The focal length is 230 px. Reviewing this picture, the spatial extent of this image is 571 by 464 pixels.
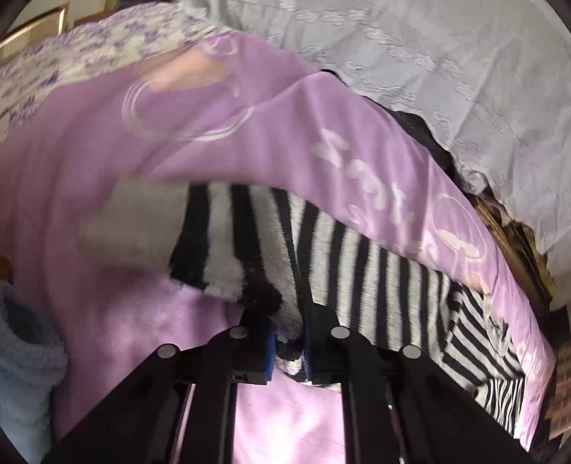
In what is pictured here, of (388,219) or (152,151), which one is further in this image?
(388,219)

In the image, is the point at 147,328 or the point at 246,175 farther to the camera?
the point at 246,175

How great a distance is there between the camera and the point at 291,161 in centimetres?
19.8

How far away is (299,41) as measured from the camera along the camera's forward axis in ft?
1.32

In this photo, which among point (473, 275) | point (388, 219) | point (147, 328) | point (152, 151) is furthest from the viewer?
point (473, 275)

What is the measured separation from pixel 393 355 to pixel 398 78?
540 millimetres

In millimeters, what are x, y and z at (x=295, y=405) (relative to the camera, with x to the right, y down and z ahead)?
(6, 98, 104)

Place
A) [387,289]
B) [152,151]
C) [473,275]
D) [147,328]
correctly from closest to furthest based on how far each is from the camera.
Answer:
1. [147,328]
2. [152,151]
3. [387,289]
4. [473,275]

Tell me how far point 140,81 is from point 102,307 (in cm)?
24.6

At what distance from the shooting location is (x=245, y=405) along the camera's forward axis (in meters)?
0.10

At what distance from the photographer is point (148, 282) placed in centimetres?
10.5

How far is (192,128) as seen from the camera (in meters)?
0.18

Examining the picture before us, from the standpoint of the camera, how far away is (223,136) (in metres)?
0.18

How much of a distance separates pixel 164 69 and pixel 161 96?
80 millimetres

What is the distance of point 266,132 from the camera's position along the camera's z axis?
0.682 ft

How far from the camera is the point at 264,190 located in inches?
6.09

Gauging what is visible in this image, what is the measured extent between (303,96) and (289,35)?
0.31 m

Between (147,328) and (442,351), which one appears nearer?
(147,328)

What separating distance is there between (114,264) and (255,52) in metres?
0.42

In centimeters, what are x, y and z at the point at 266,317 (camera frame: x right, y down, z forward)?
(-0.7, 3.4, 8.7)

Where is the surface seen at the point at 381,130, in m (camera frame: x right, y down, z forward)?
(0.154, -0.163, 0.323)

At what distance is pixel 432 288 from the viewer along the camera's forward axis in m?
0.19

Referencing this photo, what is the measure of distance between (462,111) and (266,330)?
58.0cm
